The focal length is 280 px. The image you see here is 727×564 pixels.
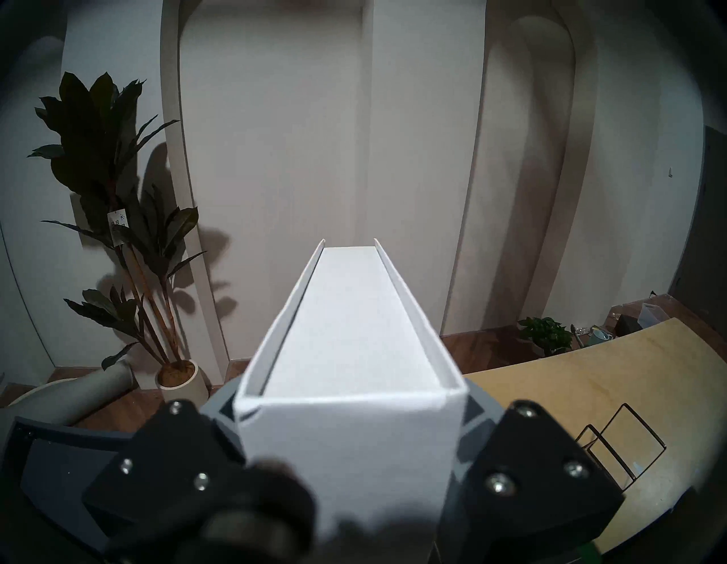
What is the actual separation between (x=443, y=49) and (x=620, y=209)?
159.9 centimetres

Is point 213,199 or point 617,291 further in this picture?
point 617,291

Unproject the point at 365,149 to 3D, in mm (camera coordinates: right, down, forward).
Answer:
(31, -573, 1176)

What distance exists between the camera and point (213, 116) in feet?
3.60

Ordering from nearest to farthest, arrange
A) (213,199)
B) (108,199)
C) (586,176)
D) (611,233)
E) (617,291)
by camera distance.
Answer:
(108,199), (213,199), (586,176), (611,233), (617,291)

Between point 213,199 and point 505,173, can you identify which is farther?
point 505,173

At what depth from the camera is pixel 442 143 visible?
116.8 cm

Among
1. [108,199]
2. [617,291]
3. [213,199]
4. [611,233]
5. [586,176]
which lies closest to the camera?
[108,199]

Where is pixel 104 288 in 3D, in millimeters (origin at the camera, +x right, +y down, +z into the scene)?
(-1200, 39, 1135)

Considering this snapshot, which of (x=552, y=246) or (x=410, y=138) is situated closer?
(x=410, y=138)

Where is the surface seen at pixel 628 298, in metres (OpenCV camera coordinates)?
(2.695, 0.175, 2.302)

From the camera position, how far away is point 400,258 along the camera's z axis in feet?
4.56

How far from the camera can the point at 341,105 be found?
46.44 inches

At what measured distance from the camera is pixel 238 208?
51.21 inches

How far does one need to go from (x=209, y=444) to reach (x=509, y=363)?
79.57 inches

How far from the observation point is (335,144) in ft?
4.11

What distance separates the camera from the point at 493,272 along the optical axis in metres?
1.80

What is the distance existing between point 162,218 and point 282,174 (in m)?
0.56

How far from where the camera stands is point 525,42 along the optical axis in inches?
46.33

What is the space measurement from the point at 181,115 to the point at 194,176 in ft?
0.89

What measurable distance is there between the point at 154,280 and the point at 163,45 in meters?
0.97

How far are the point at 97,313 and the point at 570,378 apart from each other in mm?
1595

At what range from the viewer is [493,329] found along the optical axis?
2.04 m
